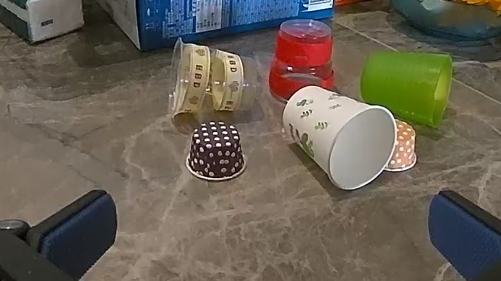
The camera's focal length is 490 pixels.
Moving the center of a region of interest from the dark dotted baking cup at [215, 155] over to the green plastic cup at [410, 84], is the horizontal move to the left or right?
right
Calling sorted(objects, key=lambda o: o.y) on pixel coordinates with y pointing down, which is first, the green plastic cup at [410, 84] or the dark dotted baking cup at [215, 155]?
the green plastic cup
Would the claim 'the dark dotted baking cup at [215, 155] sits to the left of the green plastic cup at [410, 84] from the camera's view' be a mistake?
no
